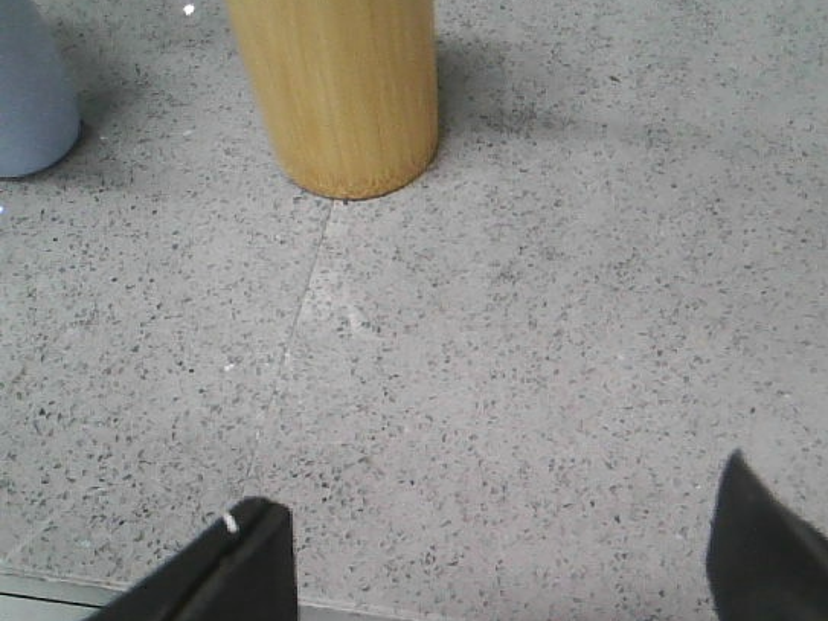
What's the distance between the gripper's fingertips and the bamboo cylinder at (340,63)?
Around 21.9 cm.
